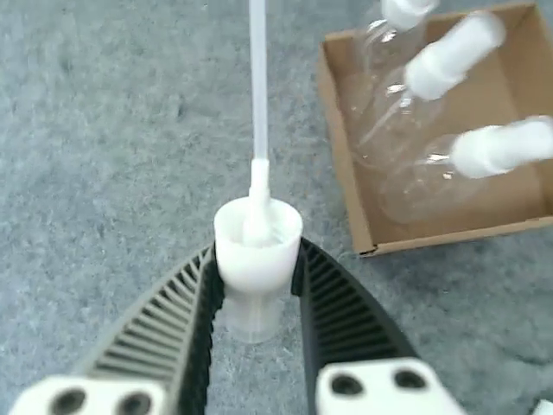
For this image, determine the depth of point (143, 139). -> Close to 12.4in.
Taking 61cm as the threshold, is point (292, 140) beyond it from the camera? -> No.
